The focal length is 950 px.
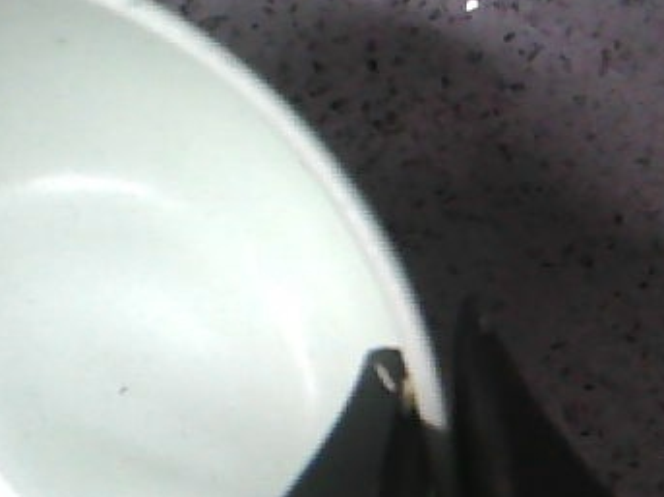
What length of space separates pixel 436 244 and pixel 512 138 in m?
0.025

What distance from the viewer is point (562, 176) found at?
0.589 ft

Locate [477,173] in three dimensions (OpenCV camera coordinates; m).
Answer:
(0.028, -0.015, 0.183)

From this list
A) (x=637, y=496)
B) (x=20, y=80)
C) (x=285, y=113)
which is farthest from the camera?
(x=637, y=496)

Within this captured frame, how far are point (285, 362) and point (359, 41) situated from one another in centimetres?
6.9

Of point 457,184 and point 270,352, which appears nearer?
point 270,352

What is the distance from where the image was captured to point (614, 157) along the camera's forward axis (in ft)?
0.581

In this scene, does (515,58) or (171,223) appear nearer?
(171,223)

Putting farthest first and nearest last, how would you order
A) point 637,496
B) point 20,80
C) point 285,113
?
point 637,496 > point 20,80 > point 285,113

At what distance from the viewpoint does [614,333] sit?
0.177 m

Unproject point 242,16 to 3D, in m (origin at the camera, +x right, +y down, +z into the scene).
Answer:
(-0.018, -0.048, 0.195)

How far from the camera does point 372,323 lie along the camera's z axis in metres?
0.137

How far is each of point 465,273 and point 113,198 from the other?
0.220 ft

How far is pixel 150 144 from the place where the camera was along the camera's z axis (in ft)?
0.489

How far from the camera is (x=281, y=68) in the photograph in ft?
0.634

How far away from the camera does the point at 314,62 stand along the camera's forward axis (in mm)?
192

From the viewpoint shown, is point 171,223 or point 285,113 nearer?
point 285,113

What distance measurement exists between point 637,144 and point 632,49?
0.061 feet

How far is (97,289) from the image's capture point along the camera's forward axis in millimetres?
165

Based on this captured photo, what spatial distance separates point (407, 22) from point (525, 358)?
0.230 ft

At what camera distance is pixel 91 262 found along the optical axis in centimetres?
16.4

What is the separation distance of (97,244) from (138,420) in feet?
0.100

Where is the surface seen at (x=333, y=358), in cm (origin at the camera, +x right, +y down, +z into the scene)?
(0.0, 1.7, 14.9)
